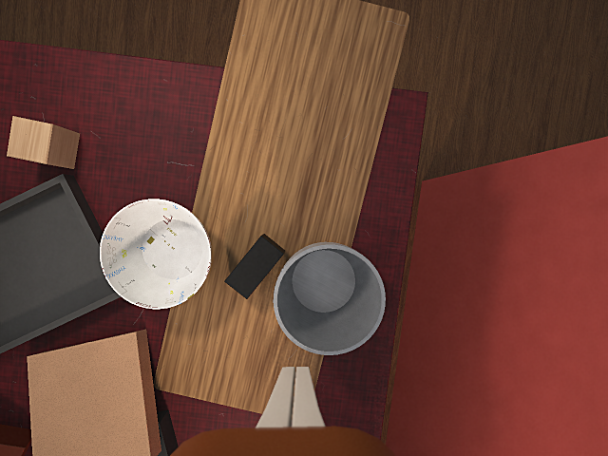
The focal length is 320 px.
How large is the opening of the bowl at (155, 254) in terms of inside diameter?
0.117 m

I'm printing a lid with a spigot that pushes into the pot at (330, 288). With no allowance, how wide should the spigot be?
0.102 m

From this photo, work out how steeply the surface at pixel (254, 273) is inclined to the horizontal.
0°

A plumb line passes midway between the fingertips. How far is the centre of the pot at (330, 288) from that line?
0.032 m

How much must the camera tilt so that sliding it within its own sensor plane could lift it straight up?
87°

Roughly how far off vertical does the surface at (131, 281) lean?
27°

